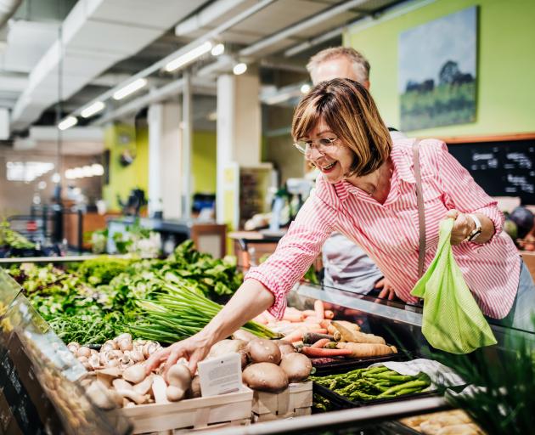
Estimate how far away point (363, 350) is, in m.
1.973
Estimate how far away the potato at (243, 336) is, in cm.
190.1
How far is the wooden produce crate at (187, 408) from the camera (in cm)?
132.2
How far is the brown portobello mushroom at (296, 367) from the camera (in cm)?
155.0
